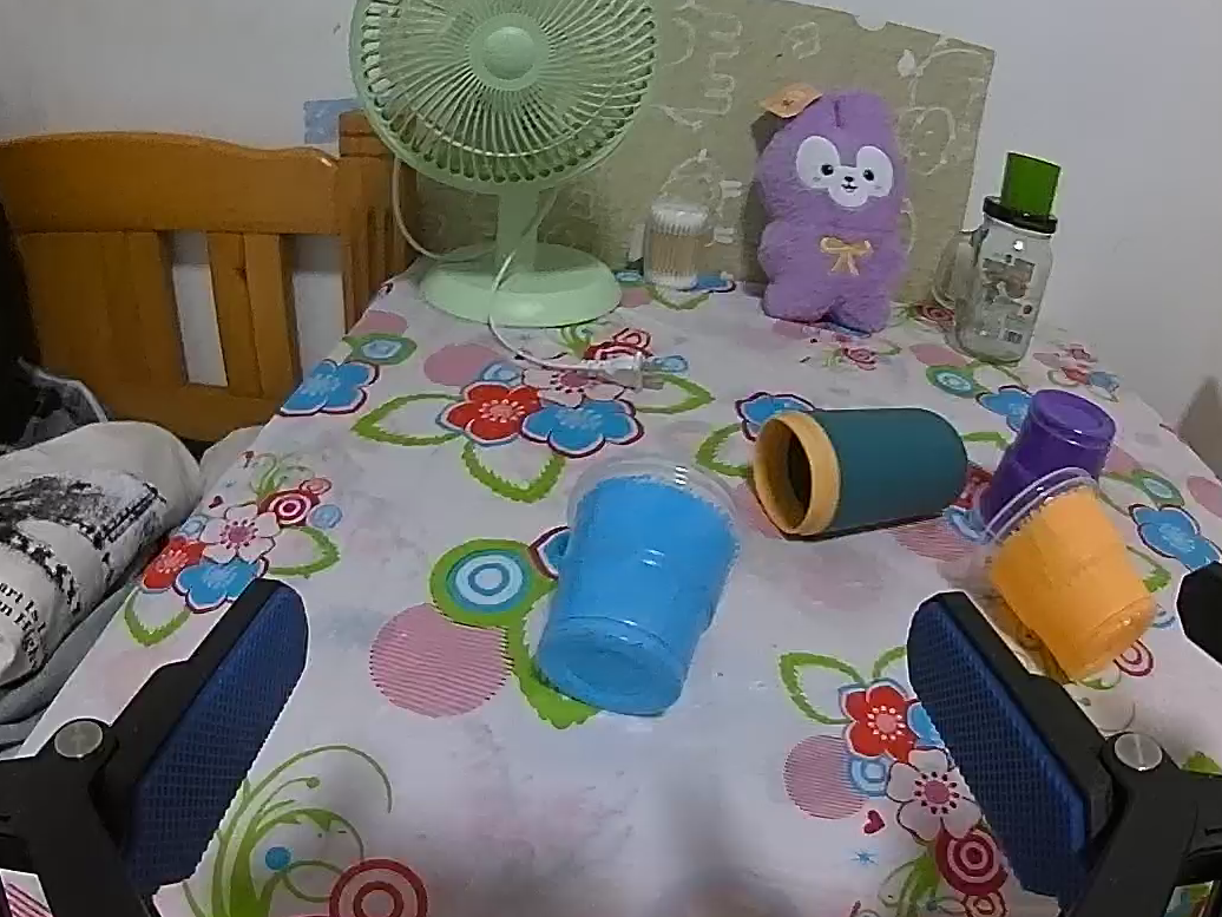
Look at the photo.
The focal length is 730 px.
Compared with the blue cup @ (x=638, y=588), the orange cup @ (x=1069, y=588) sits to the right in the photo.
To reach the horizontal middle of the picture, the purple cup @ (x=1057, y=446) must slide left.
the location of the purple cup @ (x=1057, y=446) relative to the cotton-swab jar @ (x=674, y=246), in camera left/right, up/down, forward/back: 16.7 cm right, 15.6 cm down and 34.3 cm back
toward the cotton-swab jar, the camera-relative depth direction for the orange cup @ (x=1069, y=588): farther
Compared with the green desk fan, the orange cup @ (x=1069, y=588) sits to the right in the photo.
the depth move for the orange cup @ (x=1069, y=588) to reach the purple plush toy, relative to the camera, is farther
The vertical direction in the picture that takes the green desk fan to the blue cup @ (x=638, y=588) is down.
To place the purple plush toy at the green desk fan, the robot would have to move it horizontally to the left in the image.
